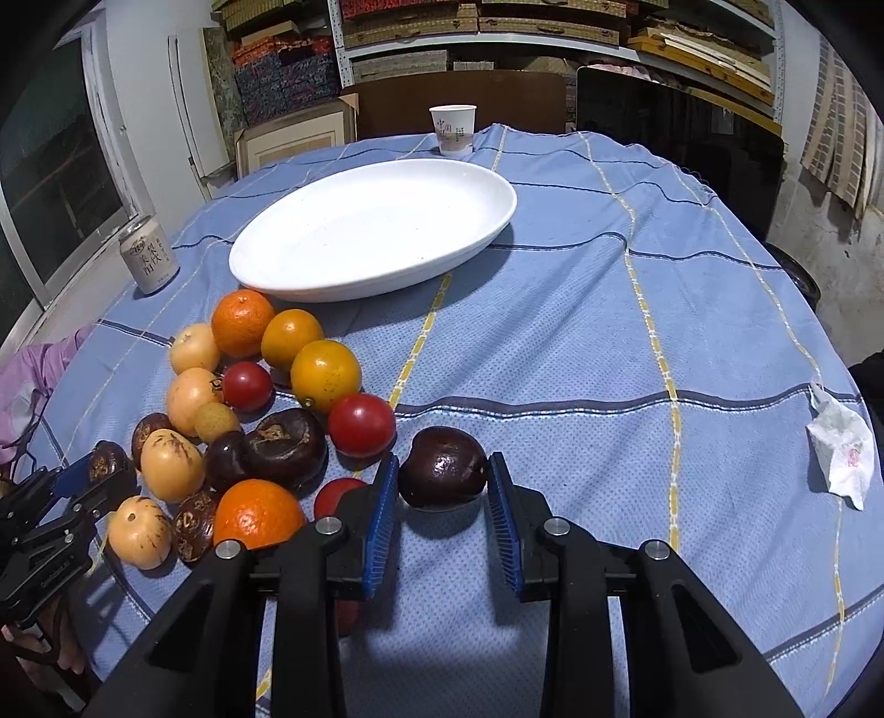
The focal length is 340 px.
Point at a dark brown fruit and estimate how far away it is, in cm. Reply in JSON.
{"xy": [443, 472], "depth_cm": 11.5}
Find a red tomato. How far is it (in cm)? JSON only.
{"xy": [360, 420], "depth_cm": 14.3}
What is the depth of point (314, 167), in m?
0.499
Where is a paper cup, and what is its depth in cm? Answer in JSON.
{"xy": [452, 120], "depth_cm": 40.6}
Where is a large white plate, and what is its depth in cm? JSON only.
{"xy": [379, 228], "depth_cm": 29.0}
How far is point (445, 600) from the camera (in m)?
0.112
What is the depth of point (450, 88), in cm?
95.5
